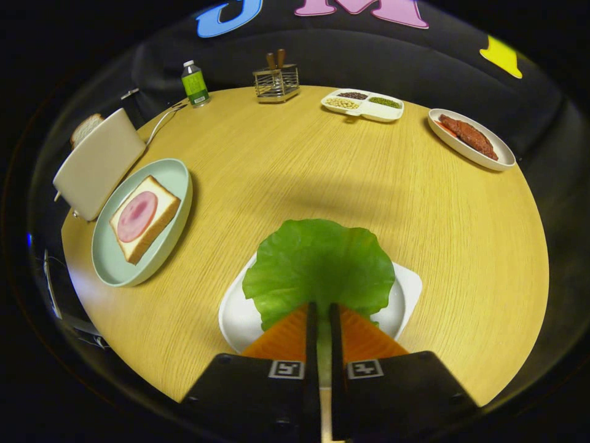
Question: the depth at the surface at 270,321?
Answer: About 13.7 centimeters.

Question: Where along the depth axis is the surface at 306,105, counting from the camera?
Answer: About 37.1 centimeters.

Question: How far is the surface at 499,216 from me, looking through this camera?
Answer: About 16.4 centimeters.

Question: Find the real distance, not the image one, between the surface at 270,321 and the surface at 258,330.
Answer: About 2.6 centimeters.

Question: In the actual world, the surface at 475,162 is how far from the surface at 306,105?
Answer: About 35.7 centimeters.

